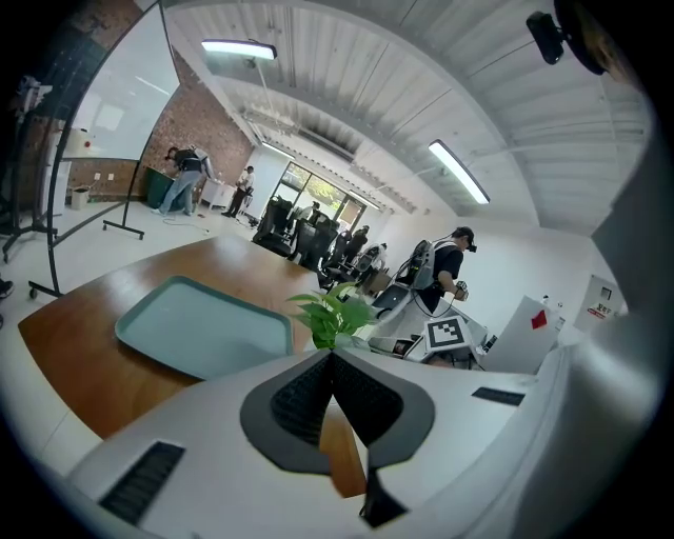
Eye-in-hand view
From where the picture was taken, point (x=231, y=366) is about 0.24 meters away.
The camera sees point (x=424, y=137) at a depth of 1.88 meters.
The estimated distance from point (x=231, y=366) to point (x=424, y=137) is 3.20 meters.
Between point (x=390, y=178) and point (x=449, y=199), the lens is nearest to point (x=449, y=199).
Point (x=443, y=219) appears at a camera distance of 3.54 meters.
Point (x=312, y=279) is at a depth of 0.94 meters.
